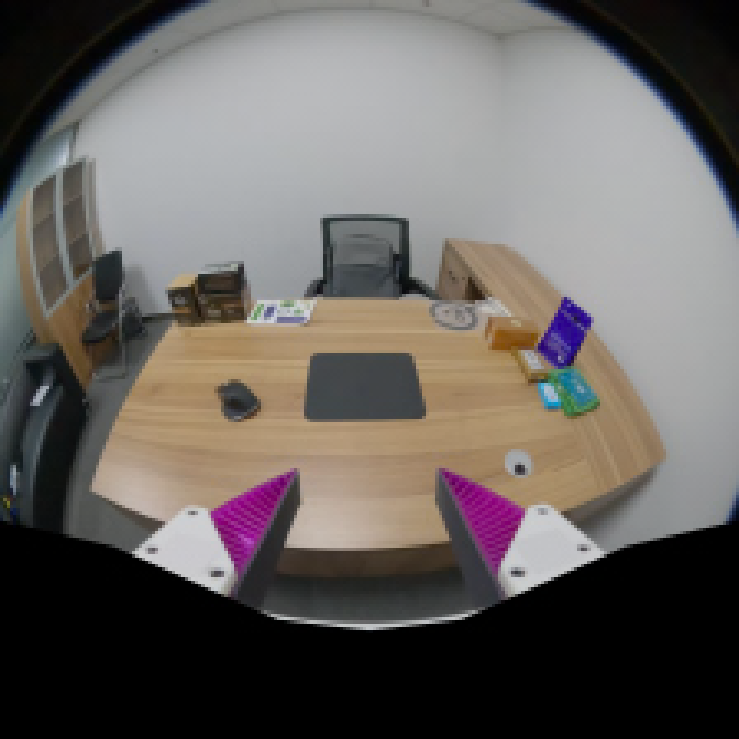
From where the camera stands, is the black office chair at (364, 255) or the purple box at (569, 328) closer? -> purple box
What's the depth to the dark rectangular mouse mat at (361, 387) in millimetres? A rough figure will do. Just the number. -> 645
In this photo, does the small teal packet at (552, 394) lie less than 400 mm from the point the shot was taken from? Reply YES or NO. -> NO
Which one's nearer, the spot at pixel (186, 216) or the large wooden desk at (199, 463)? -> large wooden desk at (199, 463)
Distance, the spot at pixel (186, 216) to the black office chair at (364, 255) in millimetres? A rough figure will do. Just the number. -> 1474
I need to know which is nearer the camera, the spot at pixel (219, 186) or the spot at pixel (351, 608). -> spot at pixel (351, 608)
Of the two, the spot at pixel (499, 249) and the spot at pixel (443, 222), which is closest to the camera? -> spot at pixel (499, 249)
